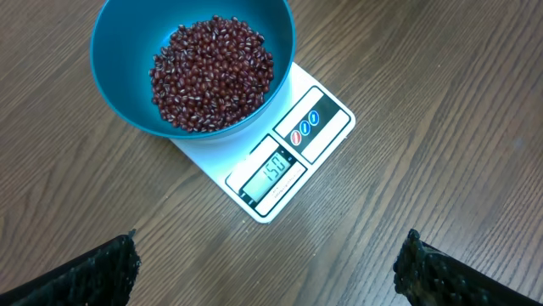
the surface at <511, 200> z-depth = 29cm
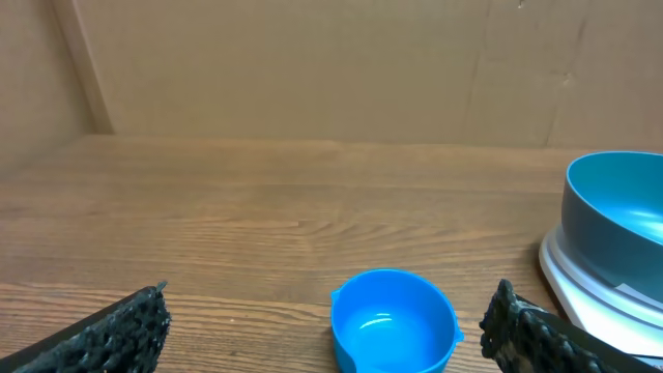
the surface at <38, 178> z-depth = 51cm
